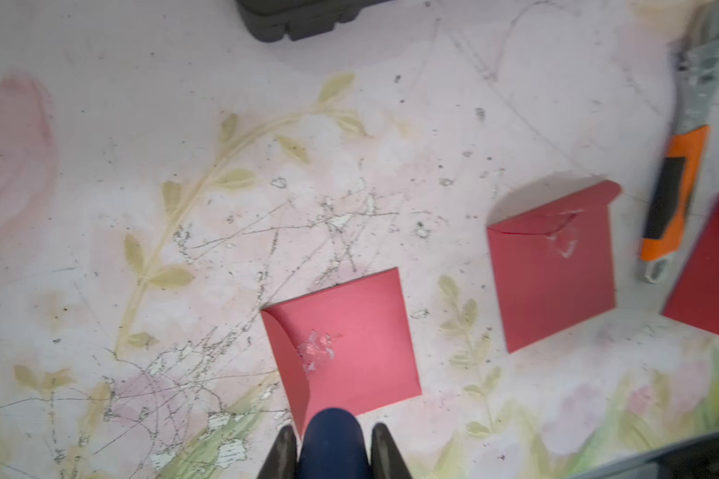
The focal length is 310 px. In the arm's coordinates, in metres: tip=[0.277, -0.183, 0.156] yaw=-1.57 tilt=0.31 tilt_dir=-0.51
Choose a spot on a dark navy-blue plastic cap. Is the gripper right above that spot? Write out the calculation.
Dark navy-blue plastic cap: at (330, 476)
Where the gripper would land: (333, 443)
Offset right in the image ≈ -0.004 m
Offset up in the image ≈ 0.007 m (as if seen from straight overhead; perspective puts the point's pixel below the landing spot)
Image right, in the arm's axes = (cos(yaw), sin(yaw)) = (cos(-1.57), sin(-1.57)) = (0.001, -1.000)
Image up, in the arm's axes = (-sin(yaw), cos(yaw)) = (1.000, 0.001)
Move = offset right * image right + offset up * image up = -0.004 * (0.001, -1.000) + 0.007 * (1.000, 0.001) = (0.007, 0.004) m
Goal = tip + move = (0.277, -0.183) + (0.007, 0.004) = (0.284, -0.179) m
Distance to move = sqrt(0.007^2 + 0.004^2) = 0.008 m
Lined up (within 0.02 m)? 0.008 < 0.02, so yes
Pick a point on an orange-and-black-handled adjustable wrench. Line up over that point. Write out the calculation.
Orange-and-black-handled adjustable wrench: at (671, 200)
Where the gripper would land: (333, 443)
Offset right in the image ≈ 0.296 m
Offset up in the image ≈ 0.069 m
Image right, in the arm's axes = (cos(yaw), sin(yaw)) = (cos(-1.57), sin(-1.57)) = (0.001, -1.000)
Image up, in the arm's axes = (-sin(yaw), cos(yaw)) = (1.000, 0.001)
Move = offset right * image right + offset up * image up = 0.296 * (0.001, -1.000) + 0.069 * (1.000, 0.001) = (0.069, -0.296) m
Goal = tip + move = (0.277, -0.183) + (0.069, -0.296) = (0.346, -0.479) m
Distance to move = sqrt(0.069^2 + (-0.296)^2) = 0.304 m
Lined up to begin with (within 0.02 m)? 0.304 >= 0.02, so no
